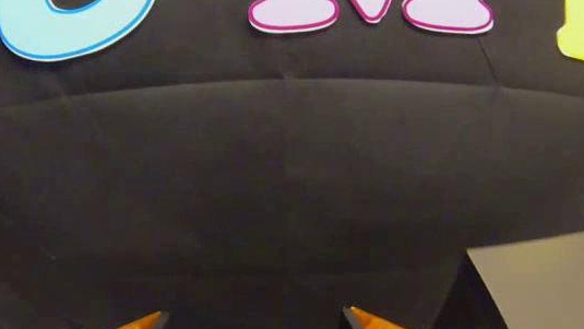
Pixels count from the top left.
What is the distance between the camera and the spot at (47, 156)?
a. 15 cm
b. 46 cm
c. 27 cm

b. 46 cm

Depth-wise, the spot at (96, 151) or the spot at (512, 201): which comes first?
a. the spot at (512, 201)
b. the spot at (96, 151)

b. the spot at (96, 151)

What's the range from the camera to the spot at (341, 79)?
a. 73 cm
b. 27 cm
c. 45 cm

c. 45 cm

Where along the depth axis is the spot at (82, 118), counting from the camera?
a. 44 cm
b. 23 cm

a. 44 cm

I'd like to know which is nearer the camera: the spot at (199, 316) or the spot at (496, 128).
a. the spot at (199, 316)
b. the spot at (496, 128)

b. the spot at (496, 128)

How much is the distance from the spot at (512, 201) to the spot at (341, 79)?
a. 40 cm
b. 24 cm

a. 40 cm

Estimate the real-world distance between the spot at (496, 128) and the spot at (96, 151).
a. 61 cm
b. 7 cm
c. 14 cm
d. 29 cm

a. 61 cm

